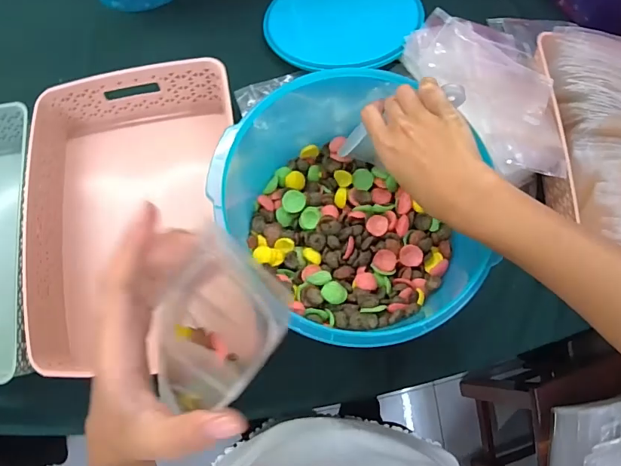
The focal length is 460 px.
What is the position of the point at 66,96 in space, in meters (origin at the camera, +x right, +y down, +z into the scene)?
(-0.282, -0.156, 0.467)

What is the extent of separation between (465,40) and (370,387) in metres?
0.400

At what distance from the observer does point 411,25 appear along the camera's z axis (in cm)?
51.3

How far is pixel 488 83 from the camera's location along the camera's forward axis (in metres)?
0.469

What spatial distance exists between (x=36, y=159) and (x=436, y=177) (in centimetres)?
40.6

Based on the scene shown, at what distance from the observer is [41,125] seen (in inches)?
17.72

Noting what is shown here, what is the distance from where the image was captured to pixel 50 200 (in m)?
0.467

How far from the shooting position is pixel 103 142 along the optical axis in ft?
1.712

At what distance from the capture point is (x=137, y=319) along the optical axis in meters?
0.193

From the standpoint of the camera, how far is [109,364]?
0.189 metres

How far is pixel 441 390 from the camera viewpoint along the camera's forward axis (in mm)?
1204

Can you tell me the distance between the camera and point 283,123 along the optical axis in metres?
0.528

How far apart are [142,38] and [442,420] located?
116.3cm

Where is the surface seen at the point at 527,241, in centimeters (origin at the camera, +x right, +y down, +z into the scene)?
(13.3, 0.7, 26.2)

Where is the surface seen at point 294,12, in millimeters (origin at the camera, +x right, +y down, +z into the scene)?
(-17, -278, 540)
